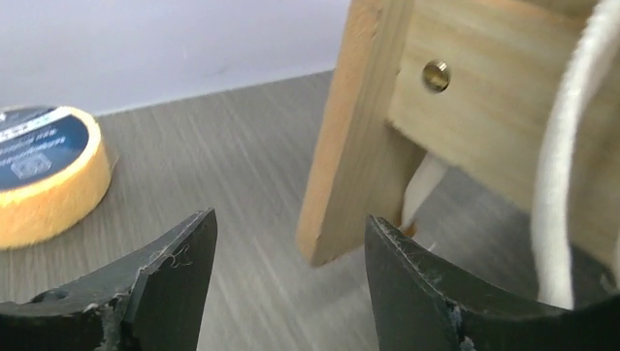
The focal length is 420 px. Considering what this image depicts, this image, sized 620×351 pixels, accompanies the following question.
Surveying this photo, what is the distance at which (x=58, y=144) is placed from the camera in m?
0.268

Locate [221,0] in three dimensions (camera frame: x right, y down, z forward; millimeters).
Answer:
(-93, -183, 434)

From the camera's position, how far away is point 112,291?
7.7 centimetres

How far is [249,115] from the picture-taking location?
0.380 meters

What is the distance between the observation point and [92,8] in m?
0.382

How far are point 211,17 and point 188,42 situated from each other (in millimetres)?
35

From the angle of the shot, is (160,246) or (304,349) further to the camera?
(304,349)

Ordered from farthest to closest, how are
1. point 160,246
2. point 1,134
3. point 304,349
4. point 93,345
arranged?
point 1,134, point 304,349, point 160,246, point 93,345

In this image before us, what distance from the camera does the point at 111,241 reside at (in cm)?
26.0

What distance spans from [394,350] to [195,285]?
0.190 ft

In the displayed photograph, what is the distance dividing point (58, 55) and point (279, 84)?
215 mm

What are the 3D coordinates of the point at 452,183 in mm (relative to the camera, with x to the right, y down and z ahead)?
(110, 6, 327)

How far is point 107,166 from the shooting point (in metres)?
0.294

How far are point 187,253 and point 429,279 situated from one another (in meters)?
0.062

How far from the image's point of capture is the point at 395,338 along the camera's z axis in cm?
10.3

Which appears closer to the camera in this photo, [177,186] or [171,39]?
[177,186]

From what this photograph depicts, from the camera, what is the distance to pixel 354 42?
0.139 metres

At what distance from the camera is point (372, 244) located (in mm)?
133

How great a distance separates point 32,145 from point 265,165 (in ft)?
0.521

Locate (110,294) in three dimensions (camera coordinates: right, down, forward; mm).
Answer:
(-36, 22, 74)

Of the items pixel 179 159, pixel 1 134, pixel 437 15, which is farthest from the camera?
pixel 179 159

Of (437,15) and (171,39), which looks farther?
(171,39)

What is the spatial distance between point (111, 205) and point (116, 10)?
0.704 feet
